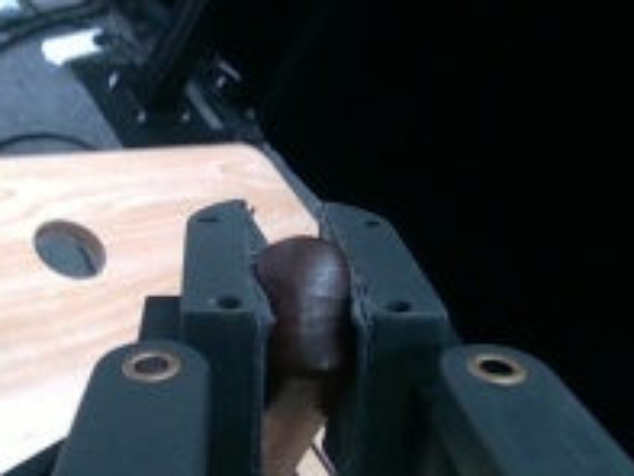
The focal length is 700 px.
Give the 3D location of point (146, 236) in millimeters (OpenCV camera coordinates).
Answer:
(-125, -1, 500)

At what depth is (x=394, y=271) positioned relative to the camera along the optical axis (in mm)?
95

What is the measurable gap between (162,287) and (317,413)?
1.287ft

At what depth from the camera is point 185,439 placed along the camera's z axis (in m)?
0.062

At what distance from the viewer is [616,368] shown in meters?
1.218

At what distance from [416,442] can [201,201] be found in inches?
19.44

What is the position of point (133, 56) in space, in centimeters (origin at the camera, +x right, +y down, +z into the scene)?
(-48.8, -48.2, 182.7)

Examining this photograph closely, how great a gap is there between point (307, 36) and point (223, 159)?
3.167 ft

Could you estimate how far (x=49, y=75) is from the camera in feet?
5.372

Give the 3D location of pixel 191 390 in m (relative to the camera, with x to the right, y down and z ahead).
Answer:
(-0.013, 0.016, 0.069)

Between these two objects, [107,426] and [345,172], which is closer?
[107,426]

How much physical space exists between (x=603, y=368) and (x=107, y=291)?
1.019m

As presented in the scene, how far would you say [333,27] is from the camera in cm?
147.6

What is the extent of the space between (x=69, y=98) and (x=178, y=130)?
287mm

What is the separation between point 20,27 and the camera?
5.534 feet

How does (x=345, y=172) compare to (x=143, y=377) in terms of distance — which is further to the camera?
(x=345, y=172)

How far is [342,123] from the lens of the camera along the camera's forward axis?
1.503 meters

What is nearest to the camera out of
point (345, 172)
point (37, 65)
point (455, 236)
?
point (455, 236)

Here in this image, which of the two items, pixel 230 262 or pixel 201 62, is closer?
pixel 230 262

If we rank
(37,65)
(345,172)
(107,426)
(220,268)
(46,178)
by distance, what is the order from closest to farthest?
(107,426) → (220,268) → (46,178) → (345,172) → (37,65)

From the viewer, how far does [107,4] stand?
188.9 cm

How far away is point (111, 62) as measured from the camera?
5.787 ft

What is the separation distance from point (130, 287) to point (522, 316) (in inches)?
38.72
